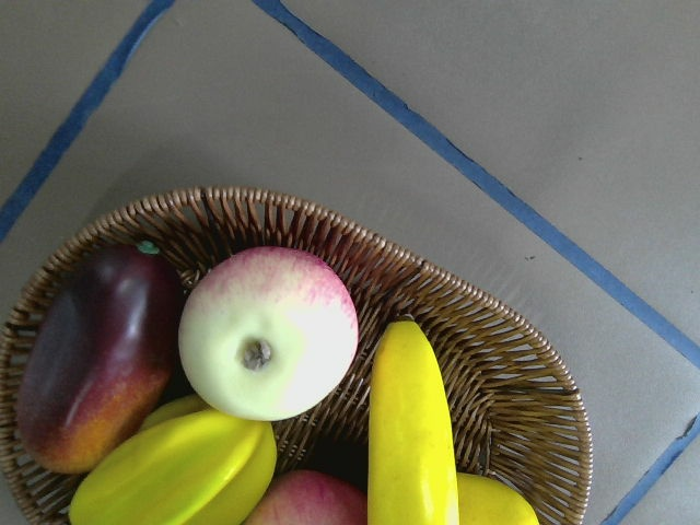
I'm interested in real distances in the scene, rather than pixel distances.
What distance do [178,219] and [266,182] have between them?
0.06m

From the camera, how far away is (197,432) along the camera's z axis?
0.720 ft

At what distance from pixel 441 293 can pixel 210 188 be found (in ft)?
0.40

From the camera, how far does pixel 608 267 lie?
29.6 cm

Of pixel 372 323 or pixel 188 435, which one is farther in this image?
pixel 372 323

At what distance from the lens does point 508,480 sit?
30.0 cm

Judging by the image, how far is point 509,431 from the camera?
11.70 inches

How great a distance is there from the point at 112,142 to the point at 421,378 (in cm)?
20.0

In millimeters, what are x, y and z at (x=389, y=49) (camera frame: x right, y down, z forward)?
(21, -112, 269)

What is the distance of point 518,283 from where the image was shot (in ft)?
0.97

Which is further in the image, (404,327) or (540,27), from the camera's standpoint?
(540,27)

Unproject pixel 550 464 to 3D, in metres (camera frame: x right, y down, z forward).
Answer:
(0.112, 0.114, 0.283)

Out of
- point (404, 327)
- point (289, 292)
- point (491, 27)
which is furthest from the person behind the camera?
point (491, 27)

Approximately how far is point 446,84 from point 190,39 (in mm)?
137

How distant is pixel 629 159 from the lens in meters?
0.29

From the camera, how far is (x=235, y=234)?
25.9 centimetres

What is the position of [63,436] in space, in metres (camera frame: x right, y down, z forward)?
(-0.123, 0.076, 0.216)

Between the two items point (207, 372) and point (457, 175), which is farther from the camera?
point (457, 175)

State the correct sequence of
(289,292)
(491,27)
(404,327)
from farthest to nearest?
(491,27) → (404,327) → (289,292)

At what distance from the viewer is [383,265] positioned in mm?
250

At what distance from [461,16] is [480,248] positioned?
4.94 inches

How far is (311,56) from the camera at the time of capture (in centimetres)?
26.7

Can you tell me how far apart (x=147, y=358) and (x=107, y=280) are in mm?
38
